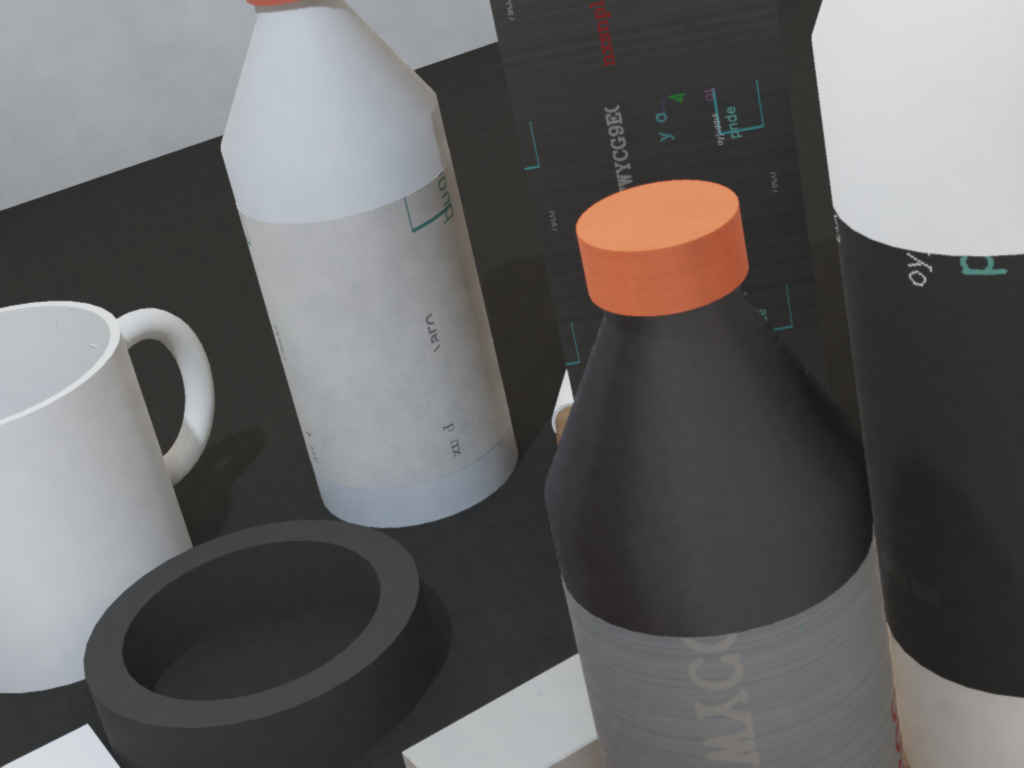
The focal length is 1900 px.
**So is the mug at pixel [84, 476] further from the camera than 100 centimetres, would you say?**
No.

**What's the straight distance from the surface at [583, 718] over to the mug at pixel [84, 476]? Round it. Don't use digits.**
Seventeen centimetres.

**What depth would a depth sensor at the camera report for the bottle at pixel [713, 514]? Round it. Don't use digits.**
Thirty-four centimetres.

**Need to know the nearer one: the surface at [22, 368] or the surface at [1001, 555].**
The surface at [1001, 555].

**Give an estimate of the distance between the surface at [304, 369] and the bottle at pixel [713, 514]. Round it. Don't use digits.**
Twenty-eight centimetres.

**Determine whether the surface at [645, 687] or the surface at [583, 718] is closer to the camera.**
The surface at [645, 687].

**Camera distance of the surface at [304, 369]? Round it. Don't use digits.**
Sixty centimetres.

**Which one is deeper in the image, the surface at [746, 741] or the surface at [613, 123]?**
The surface at [613, 123].

